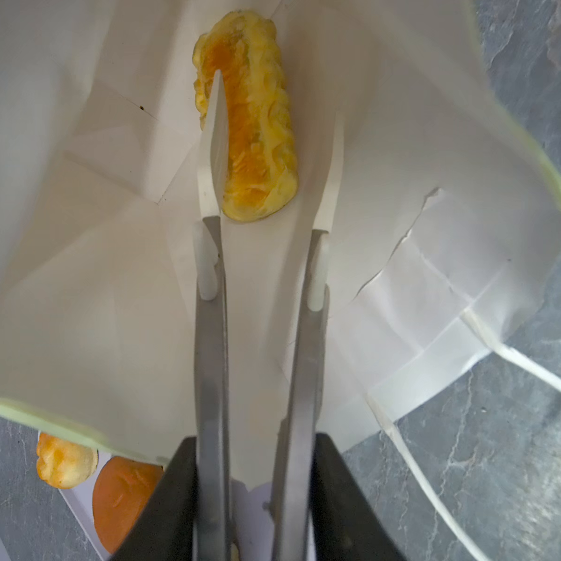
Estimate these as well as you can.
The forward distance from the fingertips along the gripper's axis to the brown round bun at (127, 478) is 5.1 inches.
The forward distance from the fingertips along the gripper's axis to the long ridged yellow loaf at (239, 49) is 5.8 inches.
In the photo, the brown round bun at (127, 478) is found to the left of the gripper.
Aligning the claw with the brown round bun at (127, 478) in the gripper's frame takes 4.5 inches left and 8.3 inches down.
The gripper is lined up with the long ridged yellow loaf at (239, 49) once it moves 0.1 inches left and 4.5 inches up.
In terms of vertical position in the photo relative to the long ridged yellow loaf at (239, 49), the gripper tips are further down.
